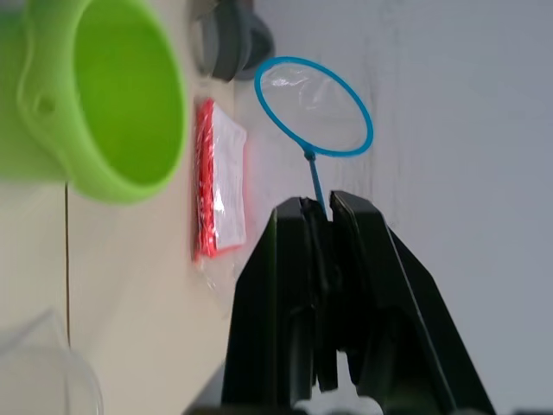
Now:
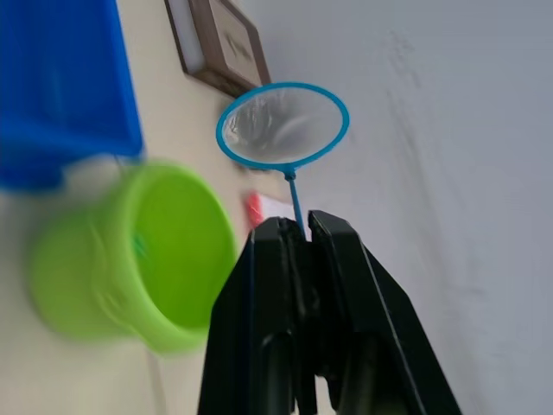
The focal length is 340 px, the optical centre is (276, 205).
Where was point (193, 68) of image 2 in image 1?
out of view
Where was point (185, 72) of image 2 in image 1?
out of view
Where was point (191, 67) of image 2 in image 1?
out of view
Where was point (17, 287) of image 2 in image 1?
out of view
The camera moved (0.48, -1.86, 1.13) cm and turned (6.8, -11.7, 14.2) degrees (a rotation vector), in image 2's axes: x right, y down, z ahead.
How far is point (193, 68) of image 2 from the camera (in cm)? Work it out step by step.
Match in image 1: out of view, so can't triangulate
Depth: about 44.0 cm
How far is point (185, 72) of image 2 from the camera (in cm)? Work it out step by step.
Match in image 1: out of view, so can't triangulate
Depth: about 43.1 cm
